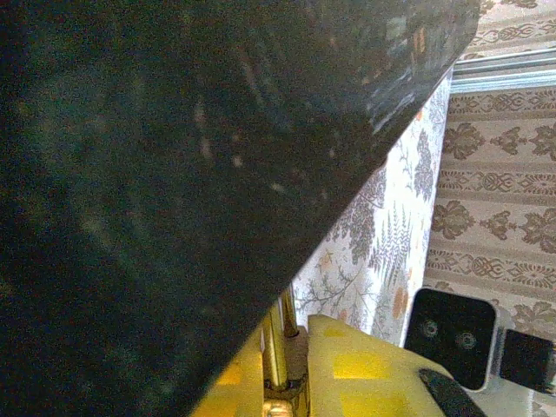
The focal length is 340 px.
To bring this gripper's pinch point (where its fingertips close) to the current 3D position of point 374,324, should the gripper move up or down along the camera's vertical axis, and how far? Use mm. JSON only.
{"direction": "down", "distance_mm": 85}

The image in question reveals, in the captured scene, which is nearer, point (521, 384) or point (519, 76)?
point (521, 384)

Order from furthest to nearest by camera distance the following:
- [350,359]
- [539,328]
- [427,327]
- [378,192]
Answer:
[539,328] → [378,192] → [427,327] → [350,359]

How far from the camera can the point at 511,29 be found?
494 mm

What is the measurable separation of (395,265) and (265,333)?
0.35m

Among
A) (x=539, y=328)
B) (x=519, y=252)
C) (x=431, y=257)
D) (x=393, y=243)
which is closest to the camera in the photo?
(x=393, y=243)

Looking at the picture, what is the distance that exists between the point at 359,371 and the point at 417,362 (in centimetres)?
1.3

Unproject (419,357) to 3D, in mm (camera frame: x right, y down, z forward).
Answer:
(28, 30, 67)

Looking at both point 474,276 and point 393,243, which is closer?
point 393,243

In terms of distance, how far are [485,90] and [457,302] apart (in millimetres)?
564

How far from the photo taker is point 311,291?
0.23m

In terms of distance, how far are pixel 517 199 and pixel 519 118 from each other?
5.42 inches

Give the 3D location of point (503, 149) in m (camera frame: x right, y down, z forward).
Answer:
(0.371, -0.099, 0.560)

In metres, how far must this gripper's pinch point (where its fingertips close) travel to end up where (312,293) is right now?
0.14

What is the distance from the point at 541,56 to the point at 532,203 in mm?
230

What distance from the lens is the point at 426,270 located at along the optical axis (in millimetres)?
587

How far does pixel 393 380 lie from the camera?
0.199ft

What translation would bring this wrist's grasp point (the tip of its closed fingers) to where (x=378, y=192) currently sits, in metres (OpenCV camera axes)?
(0.090, -0.050, 0.225)

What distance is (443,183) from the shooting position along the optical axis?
60.0 cm

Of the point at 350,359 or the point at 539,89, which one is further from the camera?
the point at 539,89

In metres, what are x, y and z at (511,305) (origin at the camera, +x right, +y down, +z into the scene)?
(0.352, 0.147, 0.511)

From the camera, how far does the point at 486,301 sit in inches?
6.26

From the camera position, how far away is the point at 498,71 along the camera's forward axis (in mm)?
559

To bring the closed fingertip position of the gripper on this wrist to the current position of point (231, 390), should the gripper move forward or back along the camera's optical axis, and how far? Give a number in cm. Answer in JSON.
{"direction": "back", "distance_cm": 3.5}

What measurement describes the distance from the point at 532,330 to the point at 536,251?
0.12m

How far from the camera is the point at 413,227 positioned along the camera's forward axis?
448mm

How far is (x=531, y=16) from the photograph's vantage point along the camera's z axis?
466 millimetres
